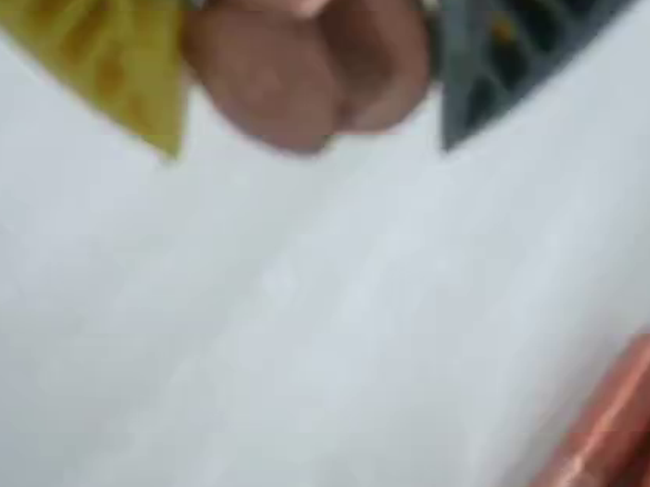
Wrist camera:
Given the spot at (588, 72) and the spot at (193, 346), the farther one from the lens is the spot at (193, 346).
The Euclidean distance from the spot at (27, 214) to the spot at (477, 360) measures 152 mm.
In this image, the depth of the spot at (477, 360) is roughly 224 mm.
